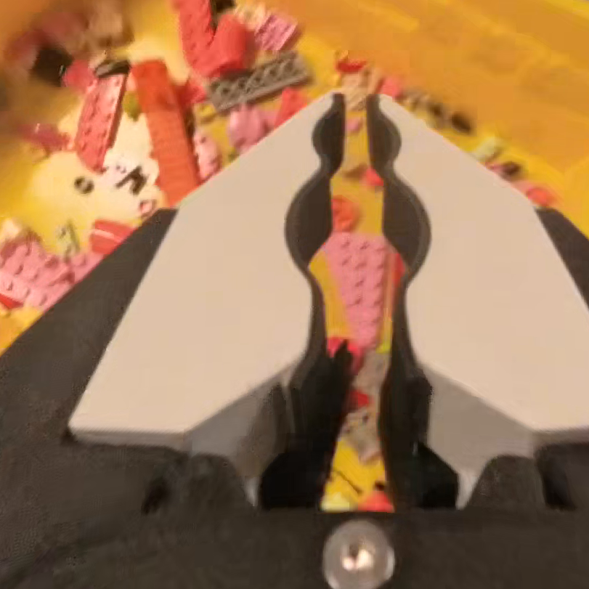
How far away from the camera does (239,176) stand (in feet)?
0.340

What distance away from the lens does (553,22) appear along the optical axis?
0.566 ft

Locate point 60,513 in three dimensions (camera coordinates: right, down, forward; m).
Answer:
(-0.022, 0.020, 0.066)

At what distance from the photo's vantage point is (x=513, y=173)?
25.7cm

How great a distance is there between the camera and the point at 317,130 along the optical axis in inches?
4.52

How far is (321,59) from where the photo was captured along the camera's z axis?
0.882 ft

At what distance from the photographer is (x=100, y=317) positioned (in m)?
0.083

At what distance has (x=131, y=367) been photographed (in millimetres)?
77

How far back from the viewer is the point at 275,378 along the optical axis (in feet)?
0.242

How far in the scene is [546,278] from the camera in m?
0.081
